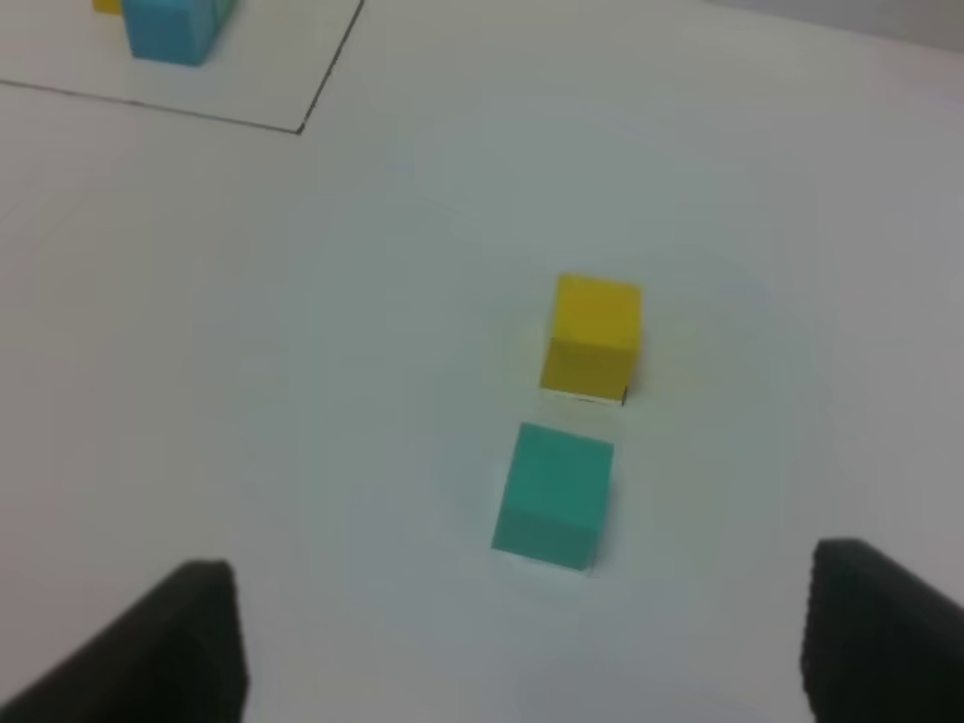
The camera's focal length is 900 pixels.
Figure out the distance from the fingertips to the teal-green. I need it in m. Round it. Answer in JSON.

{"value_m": 0.24}

